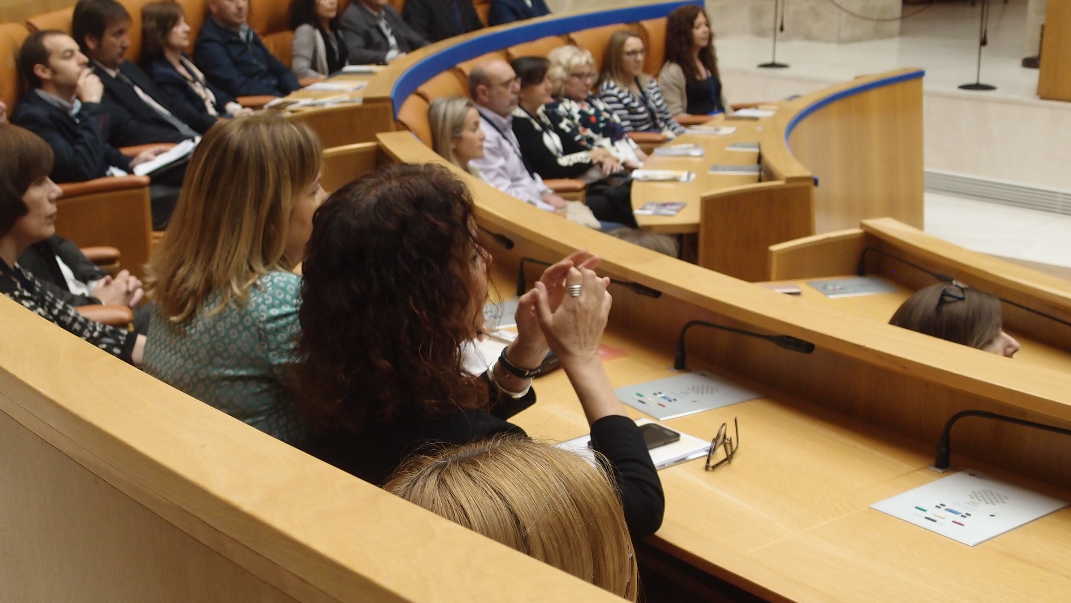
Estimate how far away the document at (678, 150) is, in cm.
718.7
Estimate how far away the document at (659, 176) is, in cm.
643.8
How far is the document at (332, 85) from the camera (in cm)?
767.2
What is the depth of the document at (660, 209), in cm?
584.0
